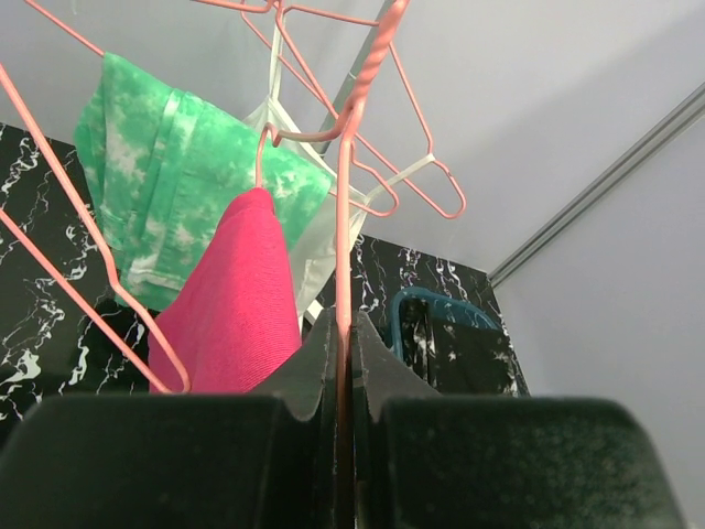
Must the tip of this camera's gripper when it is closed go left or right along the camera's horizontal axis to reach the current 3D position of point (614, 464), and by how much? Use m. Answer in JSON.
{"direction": "right", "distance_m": 0.021}

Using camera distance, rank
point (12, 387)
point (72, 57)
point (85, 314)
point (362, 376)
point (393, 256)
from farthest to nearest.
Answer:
point (393, 256) > point (72, 57) > point (85, 314) > point (12, 387) > point (362, 376)

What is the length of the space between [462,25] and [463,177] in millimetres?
297

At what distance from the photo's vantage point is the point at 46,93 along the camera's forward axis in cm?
67.2

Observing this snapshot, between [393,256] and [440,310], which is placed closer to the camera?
[440,310]

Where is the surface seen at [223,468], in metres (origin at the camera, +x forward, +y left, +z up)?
(0.031, 0.009, -0.014)

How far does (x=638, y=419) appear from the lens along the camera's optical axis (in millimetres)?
725

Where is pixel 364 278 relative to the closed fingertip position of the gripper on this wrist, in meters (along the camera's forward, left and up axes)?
(0.732, -0.022, -0.001)

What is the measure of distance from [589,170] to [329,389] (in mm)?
958

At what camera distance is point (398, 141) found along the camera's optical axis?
0.790 meters

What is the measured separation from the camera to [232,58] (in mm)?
652

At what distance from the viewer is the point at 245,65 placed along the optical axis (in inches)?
26.09

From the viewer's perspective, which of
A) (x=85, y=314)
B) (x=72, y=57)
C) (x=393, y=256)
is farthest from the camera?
(x=393, y=256)

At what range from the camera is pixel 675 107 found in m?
0.774

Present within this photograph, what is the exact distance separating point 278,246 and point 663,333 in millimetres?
741

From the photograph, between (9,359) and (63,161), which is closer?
(9,359)

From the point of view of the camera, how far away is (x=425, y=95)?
725 mm

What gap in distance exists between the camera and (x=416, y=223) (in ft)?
3.145

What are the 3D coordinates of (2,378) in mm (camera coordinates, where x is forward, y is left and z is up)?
(489, 404, -127)

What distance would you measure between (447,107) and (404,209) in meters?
0.244

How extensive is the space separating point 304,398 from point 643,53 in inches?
34.23

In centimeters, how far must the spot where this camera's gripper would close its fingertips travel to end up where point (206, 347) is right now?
11.9

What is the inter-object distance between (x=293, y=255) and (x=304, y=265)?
0.035 meters

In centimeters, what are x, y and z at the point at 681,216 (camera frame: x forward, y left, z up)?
(74.7, -57.6, 9.1)

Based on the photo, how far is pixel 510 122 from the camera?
2.550 feet

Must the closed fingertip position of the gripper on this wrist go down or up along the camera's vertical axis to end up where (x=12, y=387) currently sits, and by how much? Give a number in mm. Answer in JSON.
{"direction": "down", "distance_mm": 117}

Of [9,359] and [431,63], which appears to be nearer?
[9,359]
